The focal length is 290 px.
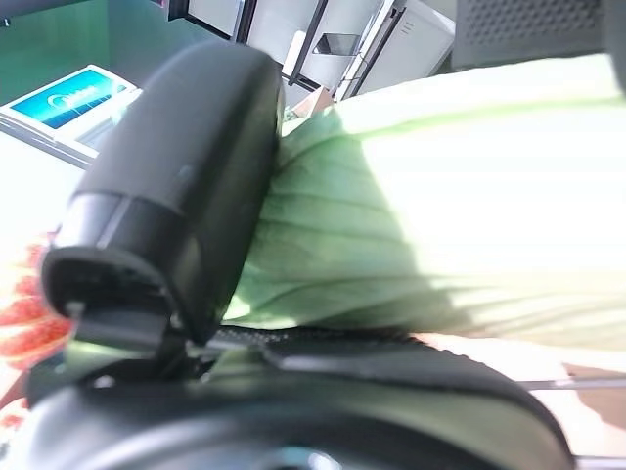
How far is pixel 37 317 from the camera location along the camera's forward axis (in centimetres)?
35.8

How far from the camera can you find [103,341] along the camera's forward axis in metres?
0.053

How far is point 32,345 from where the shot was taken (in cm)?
35.9

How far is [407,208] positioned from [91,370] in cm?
8.2

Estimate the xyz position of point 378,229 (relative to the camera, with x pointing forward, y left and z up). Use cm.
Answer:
(8.5, -2.7, 0.2)

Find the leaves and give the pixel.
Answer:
(439, 216)

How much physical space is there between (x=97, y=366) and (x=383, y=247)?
7.3 cm

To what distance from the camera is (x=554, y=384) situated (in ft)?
0.987

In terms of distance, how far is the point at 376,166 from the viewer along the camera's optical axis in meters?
0.084

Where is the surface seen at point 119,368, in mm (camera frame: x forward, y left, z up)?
(52, 29, -23)

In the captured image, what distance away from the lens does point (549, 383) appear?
0.994 feet

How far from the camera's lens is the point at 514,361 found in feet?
1.040

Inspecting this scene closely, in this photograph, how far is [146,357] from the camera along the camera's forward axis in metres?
0.052
